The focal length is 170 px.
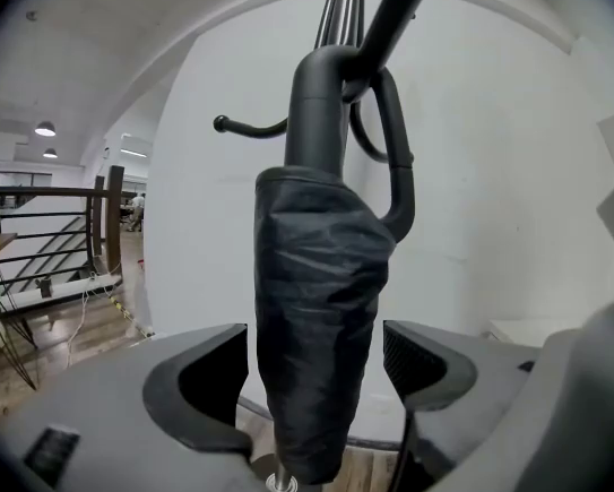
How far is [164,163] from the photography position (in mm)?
665

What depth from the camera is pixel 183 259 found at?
64.8 centimetres

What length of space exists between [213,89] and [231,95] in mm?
155

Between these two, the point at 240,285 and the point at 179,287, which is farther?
the point at 179,287

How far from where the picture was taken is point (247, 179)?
0.508 metres

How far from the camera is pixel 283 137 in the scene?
455 millimetres

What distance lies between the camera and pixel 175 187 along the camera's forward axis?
0.637 metres

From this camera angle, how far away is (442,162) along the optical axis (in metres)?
0.334

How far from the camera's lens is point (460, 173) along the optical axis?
12.64 inches

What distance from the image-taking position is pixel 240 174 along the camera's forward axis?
516 mm

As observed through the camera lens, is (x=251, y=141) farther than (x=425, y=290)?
Yes

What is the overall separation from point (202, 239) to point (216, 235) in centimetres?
7.7

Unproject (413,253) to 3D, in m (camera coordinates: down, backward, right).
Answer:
(0.023, -0.387, 0.268)

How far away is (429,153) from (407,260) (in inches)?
11.32

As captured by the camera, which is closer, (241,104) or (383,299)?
(383,299)

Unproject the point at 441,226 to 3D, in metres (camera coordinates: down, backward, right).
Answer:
(-0.045, -0.356, 0.337)

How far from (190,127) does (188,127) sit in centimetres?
2.1

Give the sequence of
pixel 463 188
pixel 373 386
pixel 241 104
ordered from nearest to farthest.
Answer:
pixel 463 188, pixel 373 386, pixel 241 104

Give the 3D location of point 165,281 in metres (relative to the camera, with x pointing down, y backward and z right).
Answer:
(0.184, -0.722, -0.710)

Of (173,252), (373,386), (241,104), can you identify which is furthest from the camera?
(173,252)

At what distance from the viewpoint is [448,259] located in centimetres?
35.7

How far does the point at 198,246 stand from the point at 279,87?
646 millimetres

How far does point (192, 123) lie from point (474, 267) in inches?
45.59
